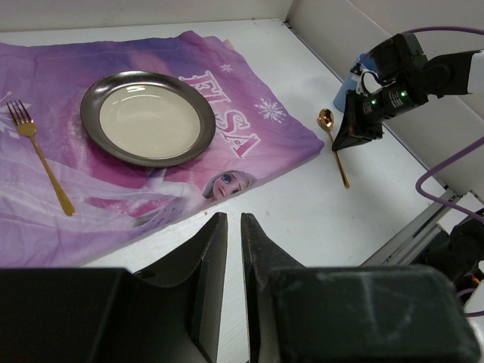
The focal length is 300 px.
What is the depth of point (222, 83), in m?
0.649
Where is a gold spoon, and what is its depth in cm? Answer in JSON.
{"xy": [327, 119], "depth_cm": 68.8}
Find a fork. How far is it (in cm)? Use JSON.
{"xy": [26, 126], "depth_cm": 44.1}
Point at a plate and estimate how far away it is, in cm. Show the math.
Pixel: (147, 117)
Opposite edges: (80, 105), (214, 132)
Span in the image = √((214 − 80)² + (132 − 105)²) = 137 px
Physical span ≈ 22.1 cm
Distance from the camera = focal length × physical span ÷ span in the image = 300 × 22.1 ÷ 137 = 48.4 cm
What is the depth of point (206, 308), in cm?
8.1
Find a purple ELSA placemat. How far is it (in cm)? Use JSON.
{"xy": [122, 200], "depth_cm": 42.5}
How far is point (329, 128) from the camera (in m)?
0.686
